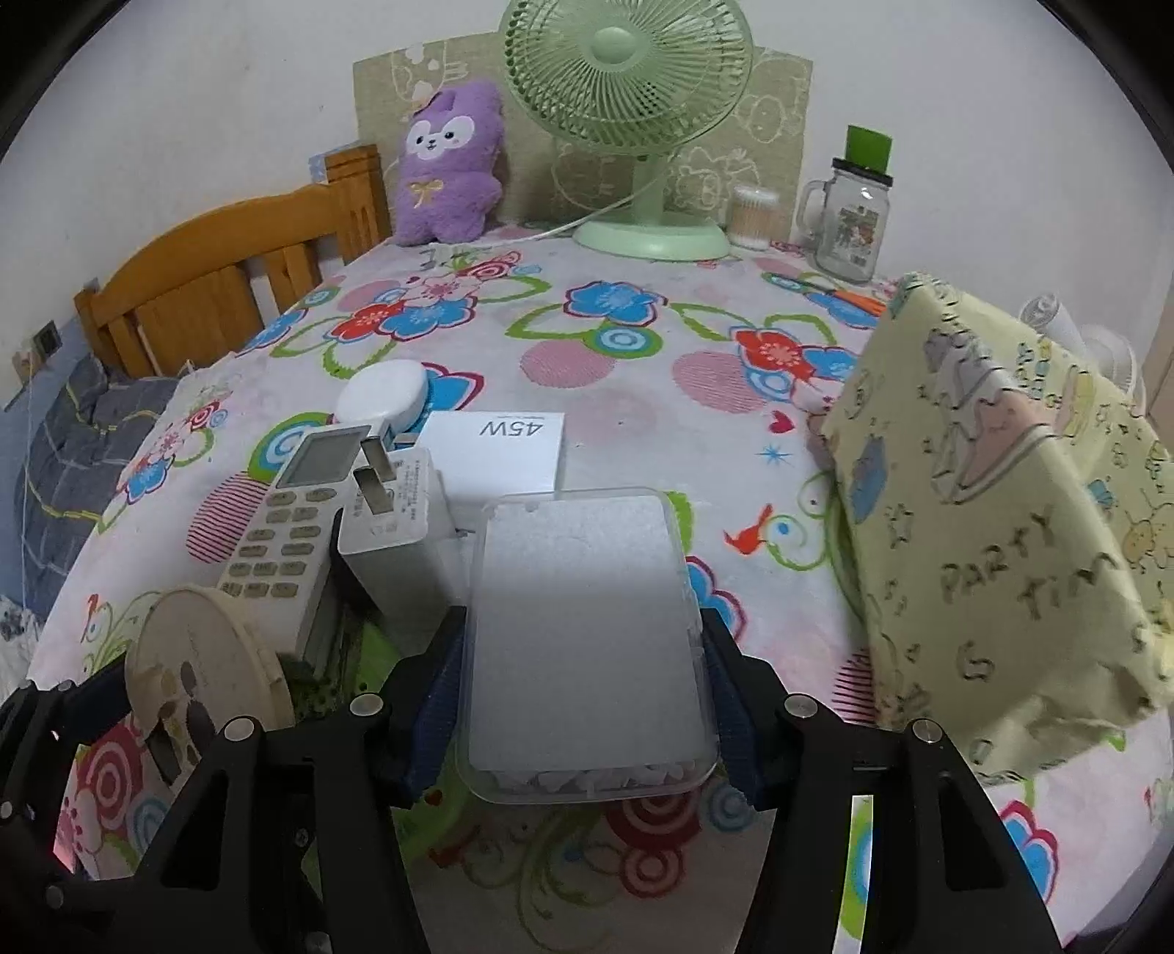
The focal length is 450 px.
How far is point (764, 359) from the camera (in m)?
0.252
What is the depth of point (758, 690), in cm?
7.8
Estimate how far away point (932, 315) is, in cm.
9.8
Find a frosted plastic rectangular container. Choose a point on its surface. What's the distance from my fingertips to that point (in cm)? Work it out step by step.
Where the fingertips would meet: at (587, 627), depth ~ 12.9 cm
Frosted plastic rectangular container: at (585, 690), depth ~ 9.2 cm
Forward = object depth - fingertip depth = 9.2 - 12.9 = -3.7 cm
Right of the fingertips ~ -0.1 cm
Down from the fingertips ~ 0.4 cm
Total distance = sqrt(forward**2 + right**2 + down**2) = sqrt((-3.7)**2 + (-0.1)**2 + 0.4**2) = 3.7 cm
